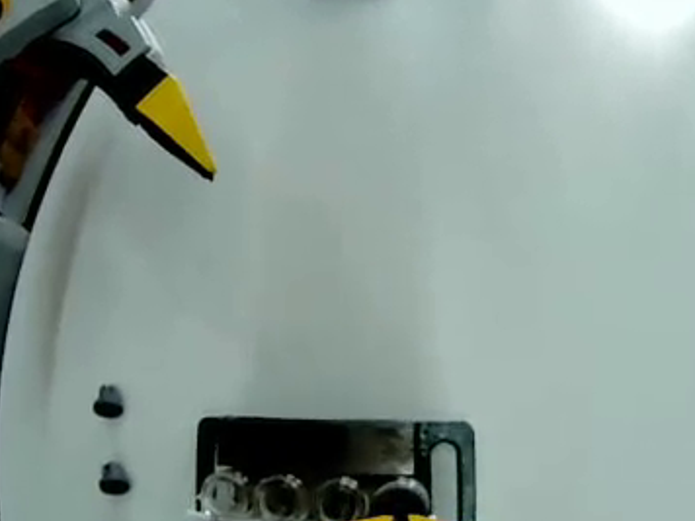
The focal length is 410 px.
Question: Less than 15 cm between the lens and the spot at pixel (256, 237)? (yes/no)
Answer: no

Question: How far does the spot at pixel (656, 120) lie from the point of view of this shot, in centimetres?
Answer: 25.3 cm

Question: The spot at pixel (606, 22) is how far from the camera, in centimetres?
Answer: 31.5 cm

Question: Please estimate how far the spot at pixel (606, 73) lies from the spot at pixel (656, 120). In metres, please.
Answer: 0.060 m

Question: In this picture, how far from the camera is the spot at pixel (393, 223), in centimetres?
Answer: 23.1 cm

